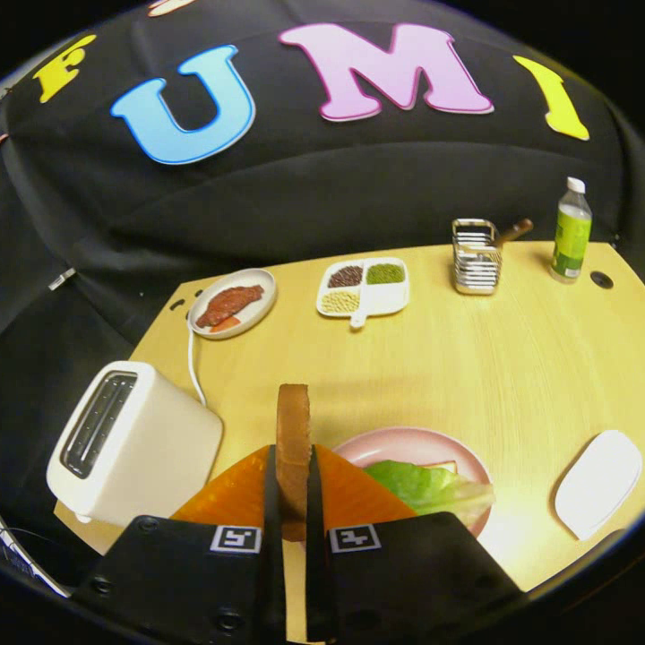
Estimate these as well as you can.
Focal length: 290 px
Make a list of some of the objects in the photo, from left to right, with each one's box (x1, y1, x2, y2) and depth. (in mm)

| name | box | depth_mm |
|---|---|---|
| white toaster | [47, 361, 222, 526] | 231 |
| white divided dish | [187, 269, 277, 340] | 551 |
| cooked meat | [196, 285, 263, 328] | 571 |
| white divided dish | [315, 257, 409, 329] | 451 |
| pink plate | [334, 426, 492, 537] | 263 |
| metal wire basket | [452, 219, 502, 295] | 365 |

